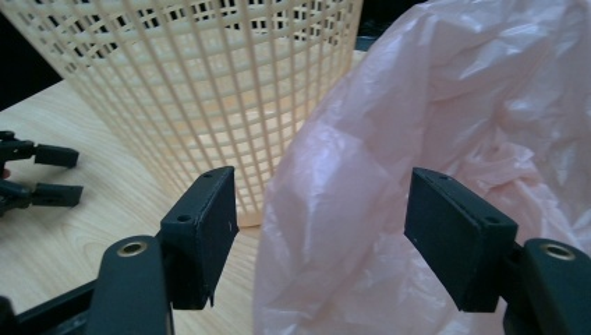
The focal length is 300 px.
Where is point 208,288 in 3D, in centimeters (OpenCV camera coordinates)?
(-2.1, 2.9, 7.4)

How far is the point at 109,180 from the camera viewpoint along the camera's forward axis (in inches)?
13.68

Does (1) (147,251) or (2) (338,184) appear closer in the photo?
(1) (147,251)

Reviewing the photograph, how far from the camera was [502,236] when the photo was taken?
66mm

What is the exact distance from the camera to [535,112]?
8.52 inches

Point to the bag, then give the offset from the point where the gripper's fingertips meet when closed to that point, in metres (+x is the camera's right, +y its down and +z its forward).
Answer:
(446, 140), offset (0.107, -0.027, 0.118)

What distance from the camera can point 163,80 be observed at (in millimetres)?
160

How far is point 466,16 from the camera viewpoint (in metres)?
0.175

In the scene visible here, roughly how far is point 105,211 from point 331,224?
279 mm

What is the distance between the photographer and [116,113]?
0.626ft

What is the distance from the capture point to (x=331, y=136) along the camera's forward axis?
0.156 m

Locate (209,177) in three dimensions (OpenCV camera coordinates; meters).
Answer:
(-0.026, 0.003, 0.091)

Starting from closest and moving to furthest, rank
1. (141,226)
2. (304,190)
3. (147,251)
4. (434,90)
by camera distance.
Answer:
(147,251) < (304,190) < (434,90) < (141,226)

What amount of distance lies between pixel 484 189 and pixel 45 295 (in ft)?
1.220

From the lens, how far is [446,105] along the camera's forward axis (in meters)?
0.211

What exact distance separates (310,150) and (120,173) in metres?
0.292

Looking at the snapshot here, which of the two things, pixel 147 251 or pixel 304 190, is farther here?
pixel 304 190

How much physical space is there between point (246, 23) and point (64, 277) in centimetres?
27.5
